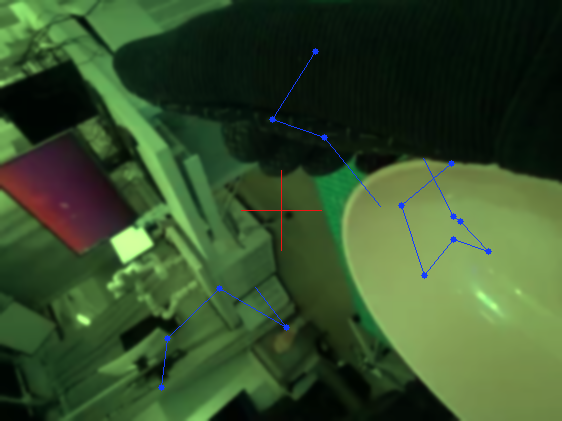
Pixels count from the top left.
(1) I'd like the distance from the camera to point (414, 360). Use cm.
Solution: About 22.5 cm.
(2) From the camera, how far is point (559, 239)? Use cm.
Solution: About 16.7 cm.
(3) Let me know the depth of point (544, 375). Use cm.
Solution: About 18.9 cm.
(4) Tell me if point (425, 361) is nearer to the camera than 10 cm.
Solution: No.
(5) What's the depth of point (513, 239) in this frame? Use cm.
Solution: About 18.9 cm.
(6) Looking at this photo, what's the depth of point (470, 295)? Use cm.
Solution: About 22.0 cm.
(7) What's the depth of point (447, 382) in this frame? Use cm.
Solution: About 21.5 cm.
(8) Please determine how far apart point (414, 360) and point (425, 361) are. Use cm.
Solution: About 0.6 cm.
